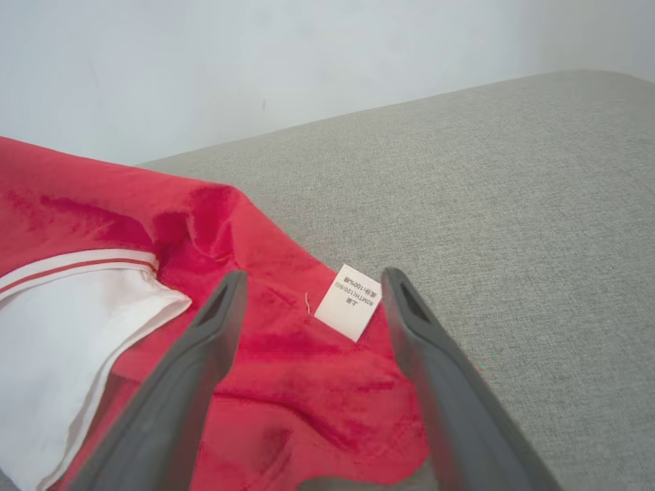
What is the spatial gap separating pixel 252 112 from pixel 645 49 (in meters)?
0.668

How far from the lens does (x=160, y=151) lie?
0.655 m

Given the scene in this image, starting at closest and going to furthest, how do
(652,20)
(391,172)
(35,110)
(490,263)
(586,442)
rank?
(586,442) < (490,263) < (391,172) < (652,20) < (35,110)

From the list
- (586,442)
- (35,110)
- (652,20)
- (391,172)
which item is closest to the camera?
(586,442)

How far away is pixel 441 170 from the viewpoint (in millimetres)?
269

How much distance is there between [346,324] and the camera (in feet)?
0.621

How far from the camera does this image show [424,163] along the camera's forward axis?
0.927ft

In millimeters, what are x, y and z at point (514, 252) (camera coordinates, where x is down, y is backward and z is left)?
(4, -194, -109)

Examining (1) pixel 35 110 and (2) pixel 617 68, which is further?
(1) pixel 35 110

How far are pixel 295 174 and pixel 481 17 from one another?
44.8cm

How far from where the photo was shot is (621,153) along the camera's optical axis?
0.245 m

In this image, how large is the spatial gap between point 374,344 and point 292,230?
0.108m

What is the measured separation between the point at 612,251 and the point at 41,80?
0.827 meters

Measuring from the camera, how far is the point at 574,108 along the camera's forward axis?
0.317 m

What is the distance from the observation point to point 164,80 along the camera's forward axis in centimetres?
58.8

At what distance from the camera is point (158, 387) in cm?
6.7

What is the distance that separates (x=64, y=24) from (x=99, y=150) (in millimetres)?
208

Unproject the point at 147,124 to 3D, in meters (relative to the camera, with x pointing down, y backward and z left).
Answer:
(-0.224, -0.628, 0.332)

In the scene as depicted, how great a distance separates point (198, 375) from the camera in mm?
73

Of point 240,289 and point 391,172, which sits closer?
point 240,289

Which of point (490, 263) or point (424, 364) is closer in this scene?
point (424, 364)

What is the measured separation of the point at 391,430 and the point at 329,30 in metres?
0.582

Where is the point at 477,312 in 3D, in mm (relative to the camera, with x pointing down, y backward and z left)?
(35, -172, -78)
